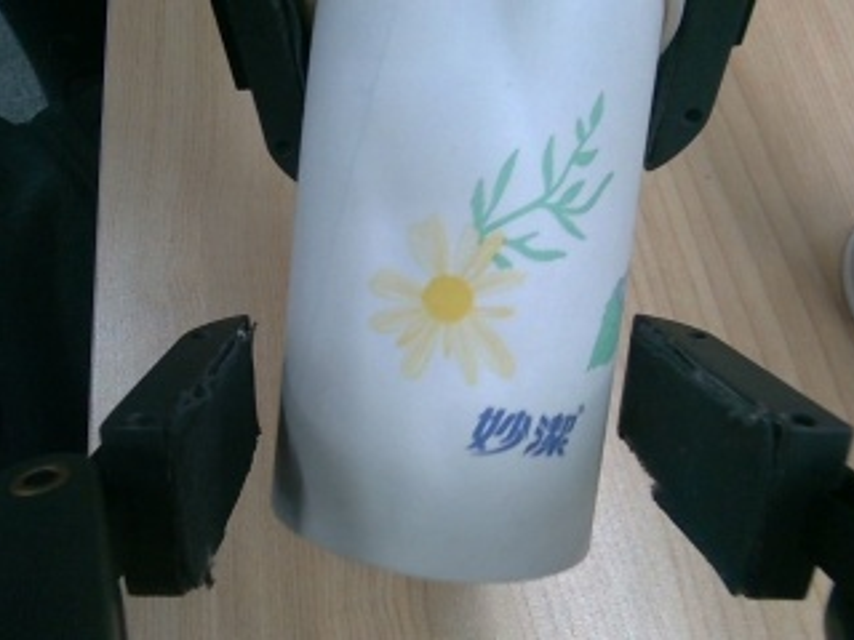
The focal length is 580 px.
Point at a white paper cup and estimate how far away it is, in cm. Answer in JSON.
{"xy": [479, 121], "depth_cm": 7.0}
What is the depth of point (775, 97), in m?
0.212
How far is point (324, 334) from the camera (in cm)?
8.1
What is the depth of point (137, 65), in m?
0.207
